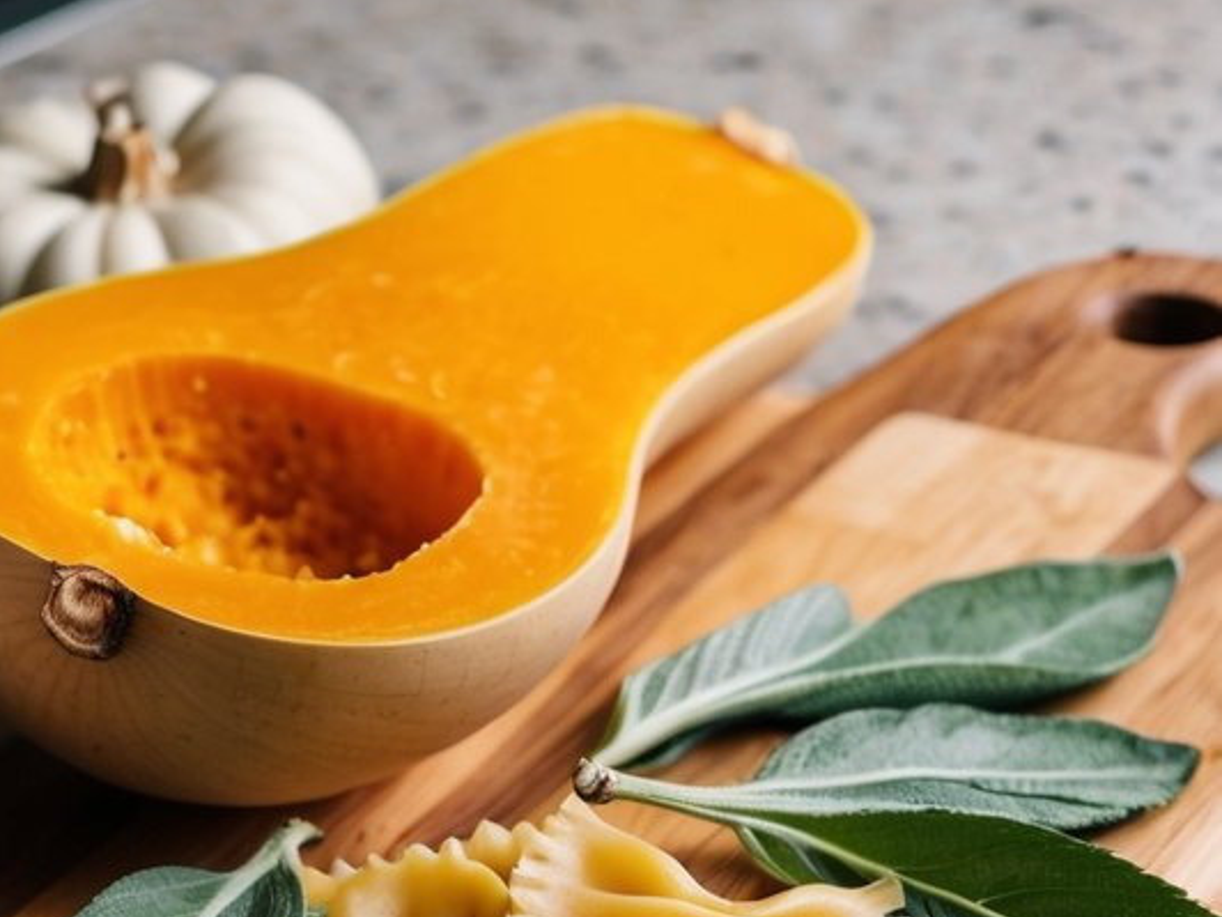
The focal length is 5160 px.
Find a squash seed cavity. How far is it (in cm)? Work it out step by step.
Pixel: (258, 469)
Edge pixels: (40, 430), (474, 497)
Size in pixels = sqrt((474 - 40)**2 + (497 - 430)**2) = 439 px
Real size ~ 7.5 cm
Depth = focal length * real size / size in pixels = 5160 * 7.5 / 439 = 88.2 cm
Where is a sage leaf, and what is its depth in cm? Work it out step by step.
Pixel: (901, 649)
Edge pixels: (612, 715), (1170, 591)
Size in pixels = sqrt((1170 - 612)**2 + (715 - 591)**2) = 572 px
Real size ~ 9.8 cm
Depth = focal length * real size / size in pixels = 5160 * 9.8 / 572 = 88.4 cm
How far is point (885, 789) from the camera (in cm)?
84.4
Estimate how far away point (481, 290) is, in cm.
89.9
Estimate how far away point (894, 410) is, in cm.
99.3
